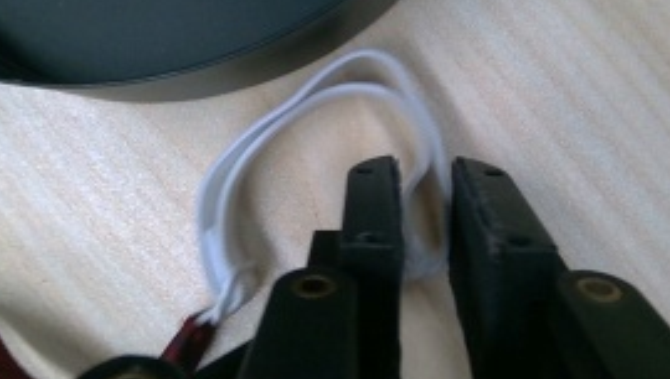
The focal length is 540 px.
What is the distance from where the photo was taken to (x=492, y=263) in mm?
70

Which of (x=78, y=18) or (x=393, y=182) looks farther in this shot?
(x=78, y=18)

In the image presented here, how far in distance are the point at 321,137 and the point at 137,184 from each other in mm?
41

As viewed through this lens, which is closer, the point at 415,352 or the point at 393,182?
the point at 393,182

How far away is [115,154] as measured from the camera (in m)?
0.12

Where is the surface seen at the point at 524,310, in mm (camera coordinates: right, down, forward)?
(25, 16, 71)

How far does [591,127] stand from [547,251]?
0.06 meters

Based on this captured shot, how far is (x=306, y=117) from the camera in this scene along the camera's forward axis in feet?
0.38

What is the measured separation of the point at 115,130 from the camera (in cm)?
12.0

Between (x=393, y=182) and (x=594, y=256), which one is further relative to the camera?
(x=594, y=256)

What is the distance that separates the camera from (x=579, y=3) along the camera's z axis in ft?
0.37

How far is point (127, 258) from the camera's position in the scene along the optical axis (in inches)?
4.77

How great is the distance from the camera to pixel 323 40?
0.344 ft

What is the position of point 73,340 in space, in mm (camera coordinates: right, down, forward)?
(-57, 33, 123)

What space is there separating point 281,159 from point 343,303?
59 mm

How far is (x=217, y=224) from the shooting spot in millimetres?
118

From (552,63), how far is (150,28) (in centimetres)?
8.7

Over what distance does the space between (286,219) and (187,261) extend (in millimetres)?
23

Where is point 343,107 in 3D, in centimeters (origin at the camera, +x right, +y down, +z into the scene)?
(0.2, -1.8, 11.7)

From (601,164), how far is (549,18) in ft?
0.11

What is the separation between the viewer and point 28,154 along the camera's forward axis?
121mm
